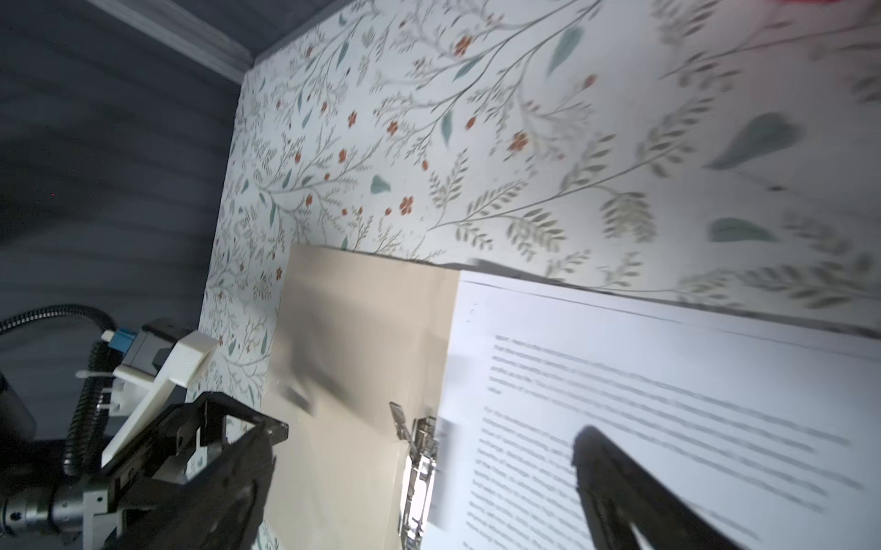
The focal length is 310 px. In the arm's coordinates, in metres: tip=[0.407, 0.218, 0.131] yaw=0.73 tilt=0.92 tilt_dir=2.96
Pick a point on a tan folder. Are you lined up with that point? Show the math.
Tan folder: pixel (365, 310)
Spot straight below the gripper: (545, 393)
Gap right in the picture ≈ -0.165 m
Gap up in the picture ≈ 0.057 m
Picture right, in the arm's axes = (cos(yaw), sin(yaw)) = (cos(0.73), sin(0.73)) = (0.745, 0.667)
Picture up, in the arm's axes = (-sin(yaw), cos(yaw)) = (-0.667, 0.745)
Move = gap right · picture right + gap up · picture up = -0.165 · (0.745, 0.667) + 0.057 · (-0.667, 0.745) = (-0.161, -0.068) m
Target = tip + move = (0.407, 0.218) + (-0.161, -0.068) = (0.246, 0.150) m
Distance to move = √((-0.161)² + (-0.068)²) = 0.175 m
Lined up (within 0.02 m)? 0.175 ≥ 0.02, so no
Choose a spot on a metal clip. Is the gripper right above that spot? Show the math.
Metal clip: pixel (417, 484)
Spot straight below the gripper: (545, 393)
Gap right in the picture ≈ -0.101 m
Gap up in the picture ≈ -0.069 m
Picture right, in the arm's axes = (cos(yaw), sin(yaw)) = (cos(0.73), sin(0.73)) = (0.745, 0.667)
Picture up, in the arm's axes = (-sin(yaw), cos(yaw)) = (-0.667, 0.745)
Move = gap right · picture right + gap up · picture up = -0.101 · (0.745, 0.667) + (-0.069) · (-0.667, 0.745) = (-0.029, -0.119) m
Target = tip + move = (0.407, 0.218) + (-0.029, -0.119) = (0.378, 0.099) m
Distance to move = √((-0.029)² + (-0.119)²) = 0.122 m
Lined up (within 0.02 m)? 0.122 ≥ 0.02, so no
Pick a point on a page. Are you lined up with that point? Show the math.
Page: pixel (738, 405)
Spot straight below the gripper: (545, 393)
Gap right in the picture ≈ 0.083 m
Gap up in the picture ≈ 0.002 m
Picture right, in the arm's axes = (cos(yaw), sin(yaw)) = (cos(0.73), sin(0.73)) = (0.745, 0.667)
Picture up, in the arm's axes = (-sin(yaw), cos(yaw)) = (-0.667, 0.745)
Move = gap right · picture right + gap up · picture up = 0.083 · (0.745, 0.667) + 0.002 · (-0.667, 0.745) = (0.061, 0.057) m
Target = tip + move = (0.407, 0.218) + (0.061, 0.057) = (0.468, 0.275) m
Distance to move = √(0.061² + 0.057²) = 0.083 m
Lined up (within 0.02 m)? 0.083 ≥ 0.02, so no
